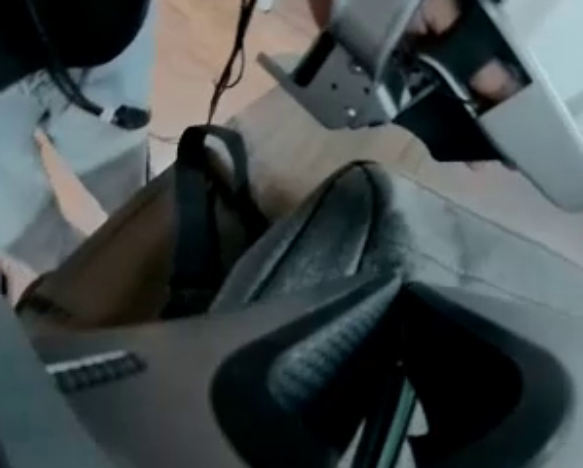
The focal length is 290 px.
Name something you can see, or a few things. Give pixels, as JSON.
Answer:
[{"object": "bag", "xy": [314, 240]}]

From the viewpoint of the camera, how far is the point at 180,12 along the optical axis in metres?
1.320

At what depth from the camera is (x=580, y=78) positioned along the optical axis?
1.176 meters

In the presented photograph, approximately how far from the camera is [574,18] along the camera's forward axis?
871mm

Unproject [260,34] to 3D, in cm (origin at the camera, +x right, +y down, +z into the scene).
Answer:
(-24.4, -104.4, 141.1)

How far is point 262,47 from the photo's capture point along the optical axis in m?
1.387

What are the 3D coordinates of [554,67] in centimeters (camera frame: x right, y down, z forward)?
(176.5, -105.1, 122.3)

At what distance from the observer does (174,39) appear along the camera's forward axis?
125.4 centimetres

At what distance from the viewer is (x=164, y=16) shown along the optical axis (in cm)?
129.6

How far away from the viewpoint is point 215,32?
1330 mm

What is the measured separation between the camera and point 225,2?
1421 millimetres

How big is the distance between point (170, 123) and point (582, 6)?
2340 mm
